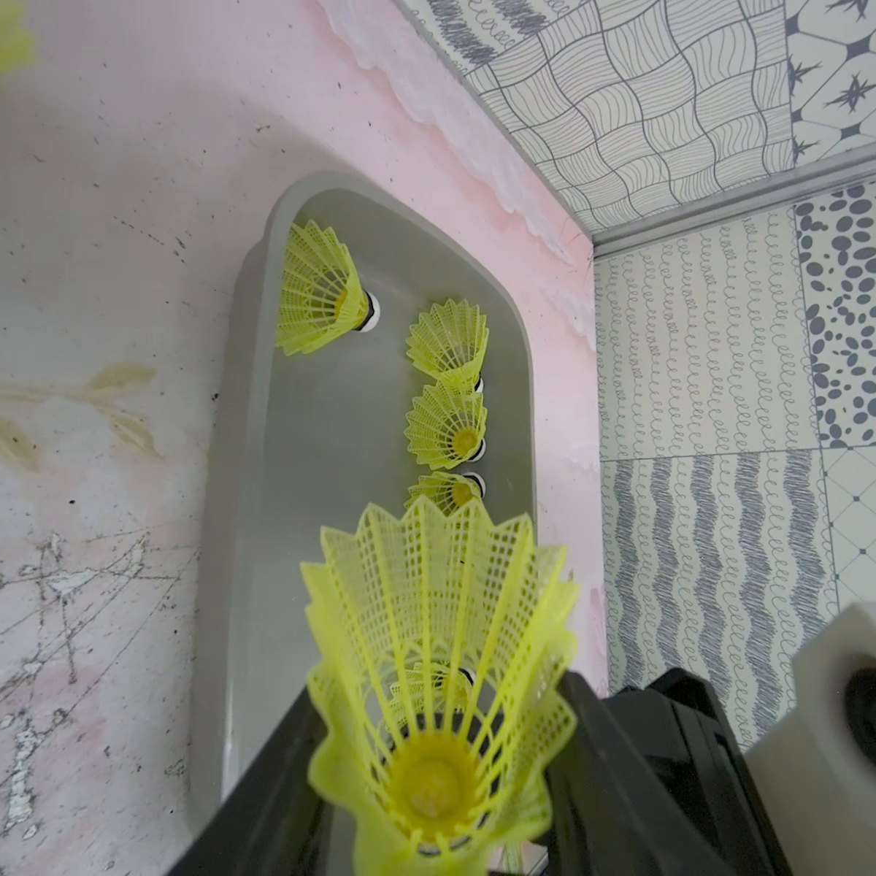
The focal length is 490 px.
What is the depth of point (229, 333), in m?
0.258
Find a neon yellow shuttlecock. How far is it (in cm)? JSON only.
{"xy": [438, 609], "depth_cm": 11.5}
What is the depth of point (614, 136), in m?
0.603
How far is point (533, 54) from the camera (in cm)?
49.3
